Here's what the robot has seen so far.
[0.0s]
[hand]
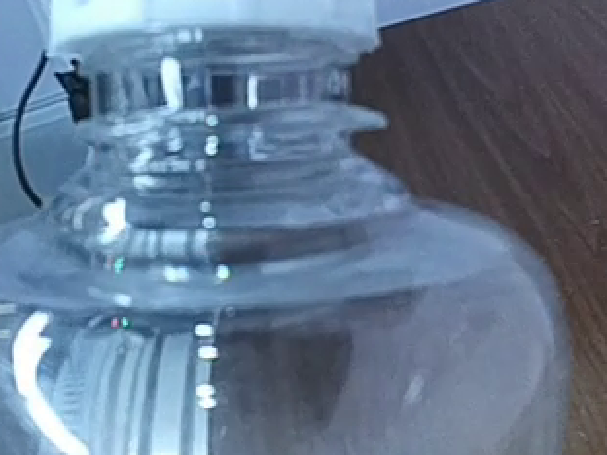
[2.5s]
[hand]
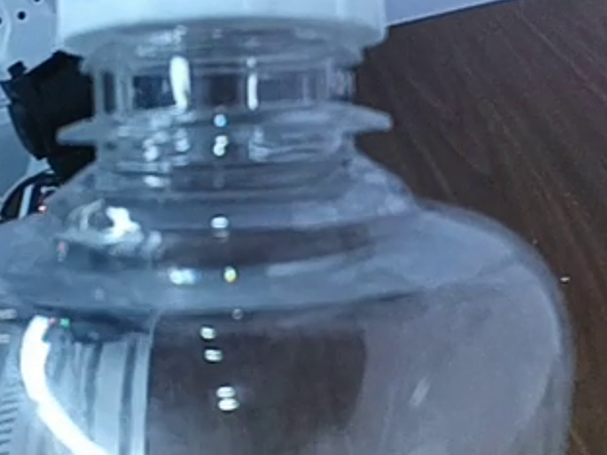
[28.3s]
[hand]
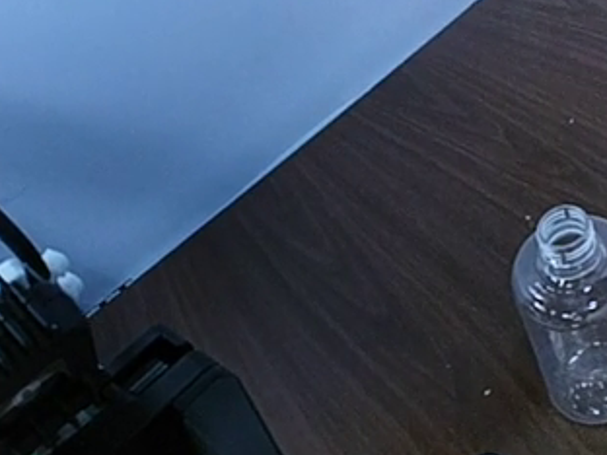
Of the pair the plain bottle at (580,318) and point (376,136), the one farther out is point (376,136).
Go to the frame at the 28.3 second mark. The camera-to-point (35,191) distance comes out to 651 millimetres.
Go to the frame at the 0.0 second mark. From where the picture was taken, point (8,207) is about 614 millimetres away.
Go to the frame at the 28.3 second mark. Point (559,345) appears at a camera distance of 332 millimetres.
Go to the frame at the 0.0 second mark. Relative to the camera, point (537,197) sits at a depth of 461 millimetres.
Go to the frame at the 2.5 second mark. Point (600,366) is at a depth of 373 millimetres.
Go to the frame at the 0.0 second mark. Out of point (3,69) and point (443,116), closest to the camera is point (443,116).
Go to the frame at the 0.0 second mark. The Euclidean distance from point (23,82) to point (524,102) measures 557 millimetres.
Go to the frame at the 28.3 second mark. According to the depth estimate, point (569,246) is 292 millimetres from the camera.
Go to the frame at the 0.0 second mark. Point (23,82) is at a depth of 722 millimetres.
